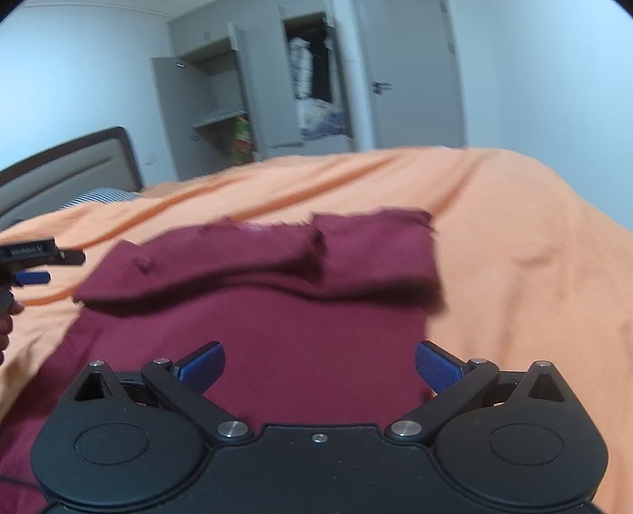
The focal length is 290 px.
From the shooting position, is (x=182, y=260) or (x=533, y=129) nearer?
(x=182, y=260)

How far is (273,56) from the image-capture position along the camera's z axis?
2.184 metres

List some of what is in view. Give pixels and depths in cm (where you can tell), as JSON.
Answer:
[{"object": "wardrobe", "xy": [309, 79], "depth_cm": 237.9}, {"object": "collar label", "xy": [256, 229]}, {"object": "orange bedspread", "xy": [534, 245], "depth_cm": 26.3}]

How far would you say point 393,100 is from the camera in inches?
90.32

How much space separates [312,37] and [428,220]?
2.884 metres

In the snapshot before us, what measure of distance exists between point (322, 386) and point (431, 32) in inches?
114.83

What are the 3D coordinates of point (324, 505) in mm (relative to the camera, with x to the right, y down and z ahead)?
(1, 44, 43)

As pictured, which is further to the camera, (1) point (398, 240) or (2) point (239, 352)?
(1) point (398, 240)

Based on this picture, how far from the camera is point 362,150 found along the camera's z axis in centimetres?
259.1

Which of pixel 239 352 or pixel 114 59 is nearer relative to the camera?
pixel 239 352

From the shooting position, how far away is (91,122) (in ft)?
5.009

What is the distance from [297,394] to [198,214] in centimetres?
46.8

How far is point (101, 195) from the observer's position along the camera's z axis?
4.412 feet

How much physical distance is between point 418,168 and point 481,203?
22.0 centimetres

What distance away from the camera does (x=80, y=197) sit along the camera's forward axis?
130.6 cm

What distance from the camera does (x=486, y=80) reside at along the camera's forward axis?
76.44 inches

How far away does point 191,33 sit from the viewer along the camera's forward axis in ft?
6.764

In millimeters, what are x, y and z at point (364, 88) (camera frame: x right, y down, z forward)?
(386, -1649, 2282)
